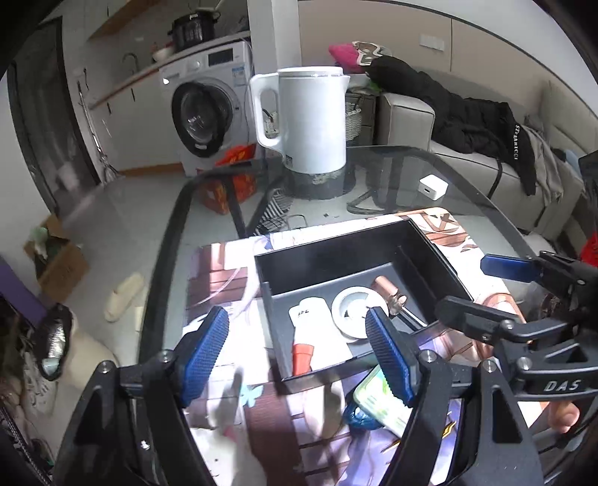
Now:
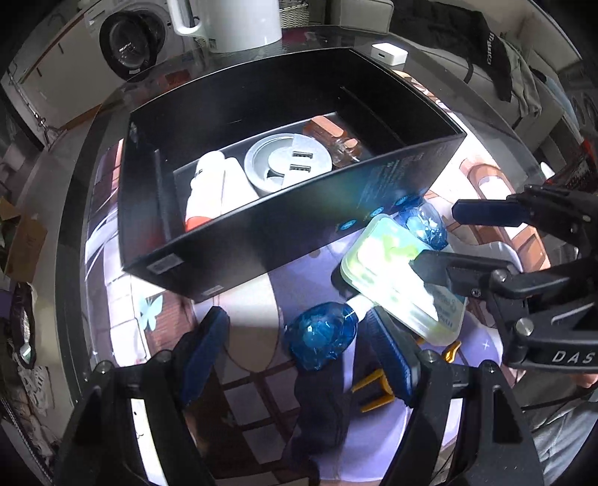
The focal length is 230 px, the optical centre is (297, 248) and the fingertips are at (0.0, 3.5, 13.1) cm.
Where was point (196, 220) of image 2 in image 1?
[302, 347]
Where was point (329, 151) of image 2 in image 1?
[388, 305]
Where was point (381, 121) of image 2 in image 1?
[423, 280]
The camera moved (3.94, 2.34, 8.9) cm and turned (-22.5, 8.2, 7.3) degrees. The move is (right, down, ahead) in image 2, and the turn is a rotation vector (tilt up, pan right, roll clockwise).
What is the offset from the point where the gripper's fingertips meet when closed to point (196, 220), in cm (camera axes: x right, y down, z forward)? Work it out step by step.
Match in image 1: (302, 347)
Lens distortion: too large to triangulate
Depth by eye ≈ 12.2 cm
Right of the camera ≈ -5.8 cm
Down from the camera ≈ -1.6 cm
Offset = (right, down, depth) − fingertips = (-5.8, -1.6, 12.2) − (0.0, 3.5, 13.1) = (-5.8, -5.1, -0.9) cm
Would the fingertips close on that exact spot? no
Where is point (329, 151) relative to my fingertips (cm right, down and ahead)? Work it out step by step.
Match in image 1: (388, 305)
Lens distortion: too large to triangulate
Depth by eye ≈ 15.0 cm
Right of the camera ≈ 2.3 cm
Down from the camera ≈ -6.8 cm
Offset = (right, down, depth) − fingertips = (2.3, -6.8, 15.0) − (0.0, 3.5, 13.1) = (2.3, -10.3, 1.9) cm
Would the fingertips close on that exact spot? no
